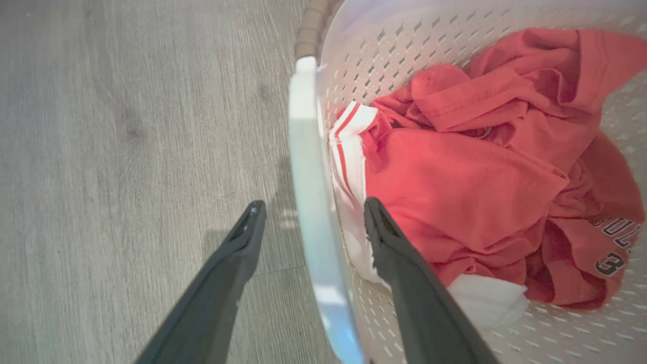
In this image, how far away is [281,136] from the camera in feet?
0.835

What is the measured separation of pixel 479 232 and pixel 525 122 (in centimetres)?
9.1

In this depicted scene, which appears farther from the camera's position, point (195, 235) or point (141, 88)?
point (141, 88)

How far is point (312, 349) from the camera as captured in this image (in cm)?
22.7

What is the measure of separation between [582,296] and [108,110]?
0.449 metres

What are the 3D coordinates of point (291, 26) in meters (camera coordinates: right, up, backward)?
(-0.033, 0.164, -0.272)

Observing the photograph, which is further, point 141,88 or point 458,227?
point 141,88

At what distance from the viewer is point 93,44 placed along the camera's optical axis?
0.266 meters

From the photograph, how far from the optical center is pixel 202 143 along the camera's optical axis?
0.826ft

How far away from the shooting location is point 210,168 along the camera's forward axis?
24.8 cm

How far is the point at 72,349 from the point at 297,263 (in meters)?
0.234

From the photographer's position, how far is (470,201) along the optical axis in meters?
0.185

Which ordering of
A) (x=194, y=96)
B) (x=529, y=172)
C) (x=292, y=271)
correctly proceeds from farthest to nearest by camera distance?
1. (x=194, y=96)
2. (x=292, y=271)
3. (x=529, y=172)

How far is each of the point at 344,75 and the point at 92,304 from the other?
310 mm

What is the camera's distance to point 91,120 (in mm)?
254

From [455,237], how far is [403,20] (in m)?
0.153

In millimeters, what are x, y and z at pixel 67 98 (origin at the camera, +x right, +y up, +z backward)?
(-277, 82, -258)

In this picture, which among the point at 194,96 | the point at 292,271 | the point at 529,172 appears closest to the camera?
the point at 529,172

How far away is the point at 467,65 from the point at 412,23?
84mm

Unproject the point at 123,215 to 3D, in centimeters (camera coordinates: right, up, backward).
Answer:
(-19.7, -4.1, -24.0)

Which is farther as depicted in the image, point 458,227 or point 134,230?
point 134,230

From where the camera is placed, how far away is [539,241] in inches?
7.60

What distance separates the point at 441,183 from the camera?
18.5 centimetres
